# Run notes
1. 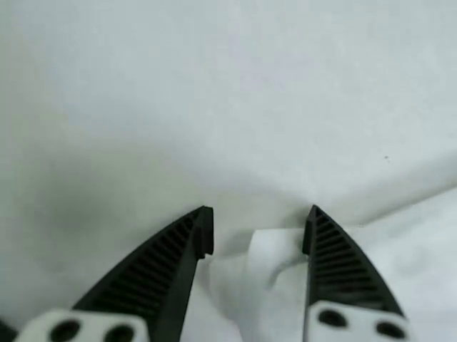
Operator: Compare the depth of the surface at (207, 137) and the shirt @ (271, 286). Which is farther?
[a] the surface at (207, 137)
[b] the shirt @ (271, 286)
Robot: b
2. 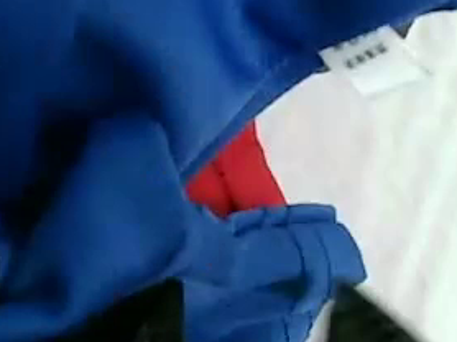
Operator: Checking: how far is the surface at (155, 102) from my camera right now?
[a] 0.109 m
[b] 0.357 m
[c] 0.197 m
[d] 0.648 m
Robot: a
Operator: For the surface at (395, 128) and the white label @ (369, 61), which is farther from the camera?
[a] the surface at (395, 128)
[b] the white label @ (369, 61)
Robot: a
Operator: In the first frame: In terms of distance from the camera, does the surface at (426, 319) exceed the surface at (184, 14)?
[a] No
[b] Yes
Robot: b
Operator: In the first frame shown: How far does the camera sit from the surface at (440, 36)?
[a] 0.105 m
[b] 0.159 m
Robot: a
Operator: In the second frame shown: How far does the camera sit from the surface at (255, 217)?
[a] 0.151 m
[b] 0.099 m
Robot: a
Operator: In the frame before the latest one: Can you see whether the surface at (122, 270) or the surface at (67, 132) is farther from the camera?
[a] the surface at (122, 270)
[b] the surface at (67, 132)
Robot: b
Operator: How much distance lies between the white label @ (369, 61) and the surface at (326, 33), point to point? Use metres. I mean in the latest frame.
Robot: 0.011 m
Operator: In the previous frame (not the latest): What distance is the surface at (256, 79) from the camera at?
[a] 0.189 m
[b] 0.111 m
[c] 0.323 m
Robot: b
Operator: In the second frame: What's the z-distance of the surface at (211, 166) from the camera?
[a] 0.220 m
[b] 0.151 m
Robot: b
